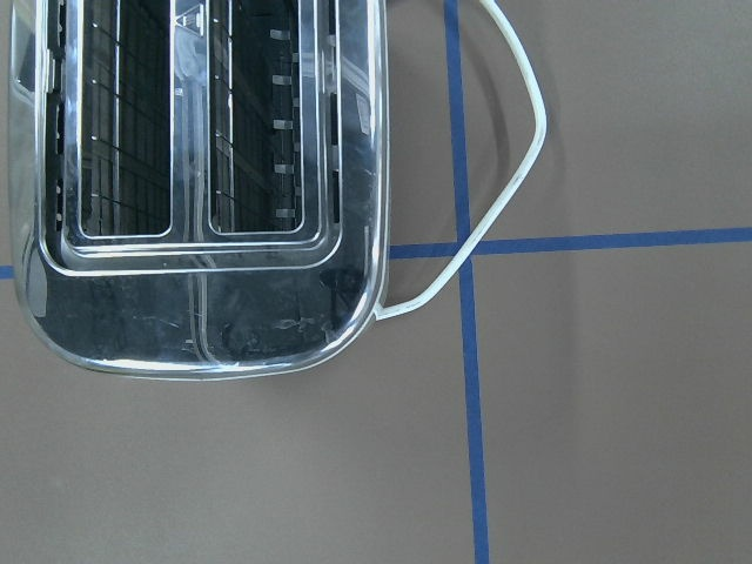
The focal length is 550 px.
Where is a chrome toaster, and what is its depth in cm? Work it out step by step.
Location: (200, 176)
Edge pixels: (8, 190), (387, 190)
Size in pixels = 387 − 8 = 379 px
Actual size ≈ 15.3 cm
Distance from the camera = focal length × actual size ÷ size in pixels = 550 × 15.3 ÷ 379 = 22.2 cm
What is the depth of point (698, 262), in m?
0.38
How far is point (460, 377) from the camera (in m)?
0.39
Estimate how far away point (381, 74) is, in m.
0.22
